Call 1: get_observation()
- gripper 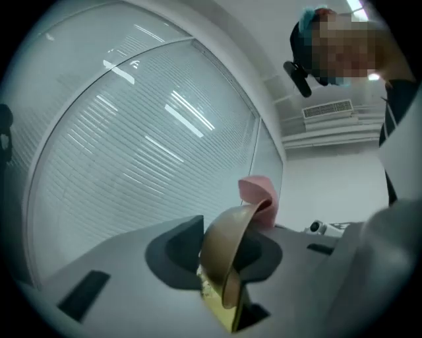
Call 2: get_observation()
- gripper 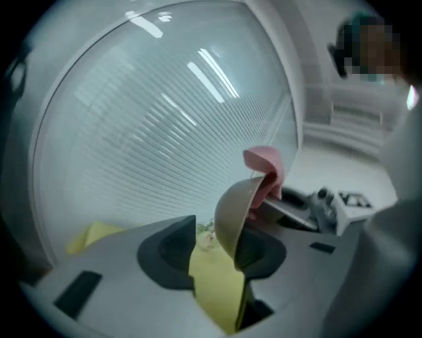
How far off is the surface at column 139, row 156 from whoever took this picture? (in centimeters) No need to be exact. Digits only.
30

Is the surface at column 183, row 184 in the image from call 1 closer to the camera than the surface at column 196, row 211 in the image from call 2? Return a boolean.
true

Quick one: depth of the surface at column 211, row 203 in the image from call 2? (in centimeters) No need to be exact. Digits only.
58

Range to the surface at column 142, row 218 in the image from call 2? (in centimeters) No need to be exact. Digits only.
37

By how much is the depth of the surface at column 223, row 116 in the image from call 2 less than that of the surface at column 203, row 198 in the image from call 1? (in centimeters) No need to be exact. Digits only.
7

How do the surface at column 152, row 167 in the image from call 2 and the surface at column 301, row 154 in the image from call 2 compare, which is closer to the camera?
surface at column 152, row 167 in the image from call 2

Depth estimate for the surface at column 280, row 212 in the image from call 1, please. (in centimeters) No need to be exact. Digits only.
122

